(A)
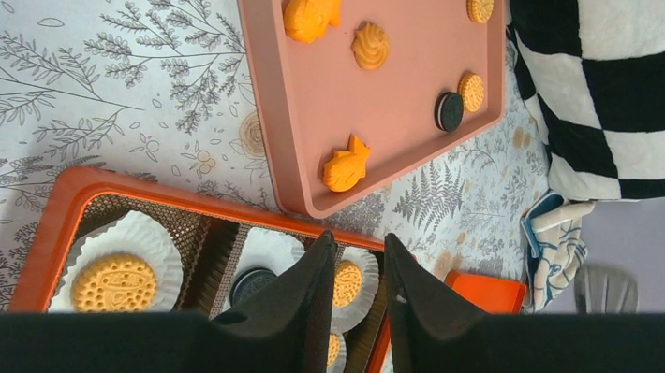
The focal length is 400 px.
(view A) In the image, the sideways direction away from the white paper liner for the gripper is right.
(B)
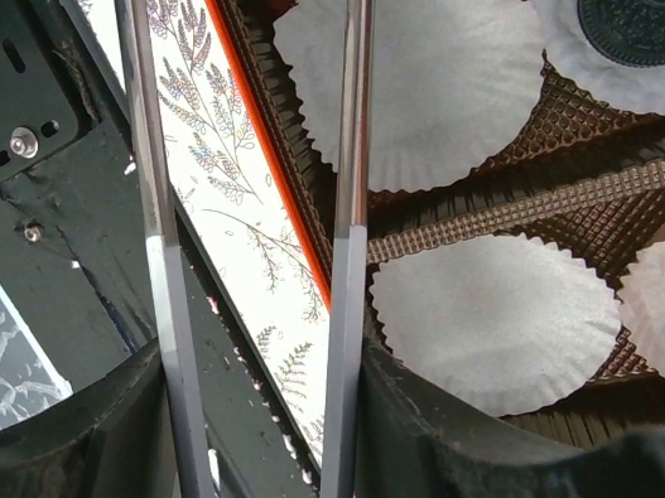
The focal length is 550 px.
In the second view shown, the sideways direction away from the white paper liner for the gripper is left.
